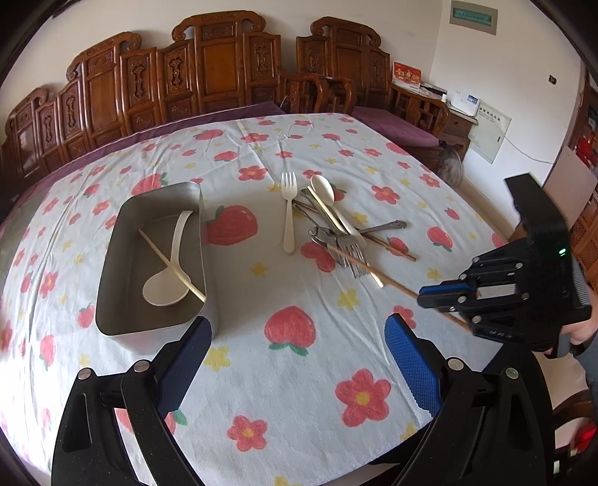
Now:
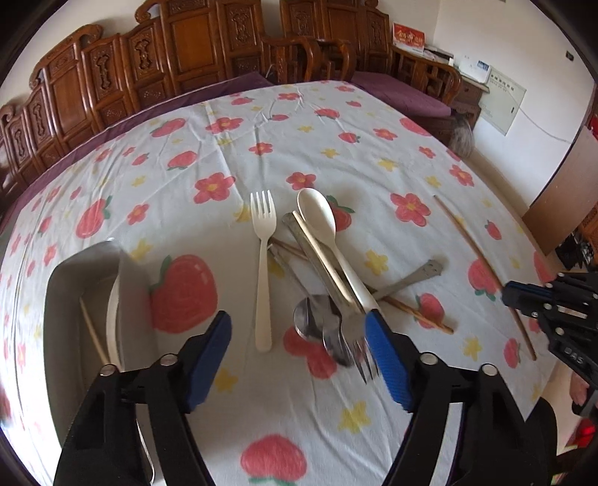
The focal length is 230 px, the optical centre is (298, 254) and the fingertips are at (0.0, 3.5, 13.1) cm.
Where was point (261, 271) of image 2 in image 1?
[288, 214]
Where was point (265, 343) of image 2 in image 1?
[290, 247]
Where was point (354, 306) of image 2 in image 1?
[345, 233]
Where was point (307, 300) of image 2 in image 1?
[317, 228]
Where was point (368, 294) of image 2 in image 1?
[354, 228]
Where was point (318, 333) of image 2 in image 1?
[324, 244]
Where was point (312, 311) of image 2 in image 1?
[320, 234]
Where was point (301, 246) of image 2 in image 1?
[313, 204]
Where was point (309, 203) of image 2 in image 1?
[318, 184]
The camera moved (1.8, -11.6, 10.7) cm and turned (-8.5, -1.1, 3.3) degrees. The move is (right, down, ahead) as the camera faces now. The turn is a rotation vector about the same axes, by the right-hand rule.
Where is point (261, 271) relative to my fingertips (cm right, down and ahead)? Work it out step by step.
In image 1: (288, 214)
Lens distortion: small
Without the rotation = (288, 214) rotated by (8.5, 1.1, -3.3) degrees = (289, 178)
Shift in y = 178 - 271 = -93 px
Pixels from centre = 178 - 254 = -76 px
Depth = (focal length · move down - pixels from centre · move ahead) / shift = (230 · (-11.6) - (-76) · 10.7) / (-93) = (-2668 - (-813.2)) / (-93) = -1854.8 / (-93) = 19.9 cm
Right of the camera = (x - centre x) · depth / focal length = (261 - 298) · 19.9 / 230 = -3.2 cm
Down from the camera = (y - centre y) · depth / focal length = (271 - 254) · 19.9 / 230 = 1.5 cm
From the fingertips = (right, down, depth) - fingertips = (-3.2, 1.5, 19.9) - (0.0, 3.5, 13.1) = (-3.2, -2.0, 6.8) cm
If I closed now, would that point be between the fingertips? no
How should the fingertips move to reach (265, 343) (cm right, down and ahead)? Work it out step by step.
In image 1: (290, 247)
Lens distortion: small
Without the rotation = (290, 247) rotated by (8.5, 1.1, -3.3) degrees = (293, 213)
Shift in y = 213 - 343 = -130 px
Pixels from centre = 213 - 254 = -41 px
Depth = (focal length · move down - pixels from centre · move ahead) / shift = (230 · (-11.6) - (-41) · 10.7) / (-130) = (-2668 - (-438.7)) / (-130) = -2229.3 / (-130) = 17.1 cm
Right of the camera ≈ -2.6 cm
Down from the camera ≈ 7.1 cm
From the fingertips = (right, down, depth) - fingertips = (-2.6, 7.1, 17.1) - (0.0, 3.5, 13.1) = (-2.6, 3.6, 4.0) cm
If I closed now, would that point be between the fingertips? no
